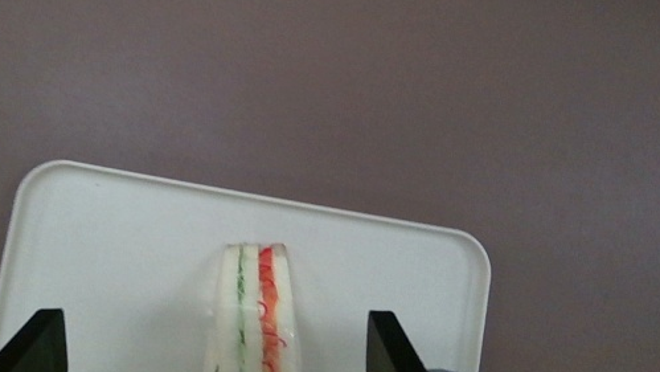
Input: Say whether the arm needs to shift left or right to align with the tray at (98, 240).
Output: With respect to the fingers, the tray at (98, 240) is located on the left.
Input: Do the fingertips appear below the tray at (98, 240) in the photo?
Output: Yes.
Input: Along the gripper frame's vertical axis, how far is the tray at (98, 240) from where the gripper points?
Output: The up/down move of the end effector in its own frame that lines it up with the tray at (98, 240) is 5.3cm down.
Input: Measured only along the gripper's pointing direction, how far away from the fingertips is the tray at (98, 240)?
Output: Along the tool axis, the tray at (98, 240) sits beyond the tool tip by 22.9cm.
